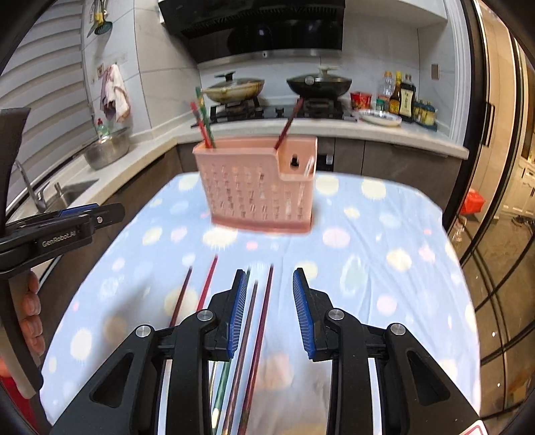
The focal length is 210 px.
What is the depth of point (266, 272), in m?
0.292
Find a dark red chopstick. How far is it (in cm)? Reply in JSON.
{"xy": [247, 401], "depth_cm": 15.8}
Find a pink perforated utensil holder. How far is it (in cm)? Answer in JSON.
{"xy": [257, 187], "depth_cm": 30.4}
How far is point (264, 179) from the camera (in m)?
0.293
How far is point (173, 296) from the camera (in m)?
0.266
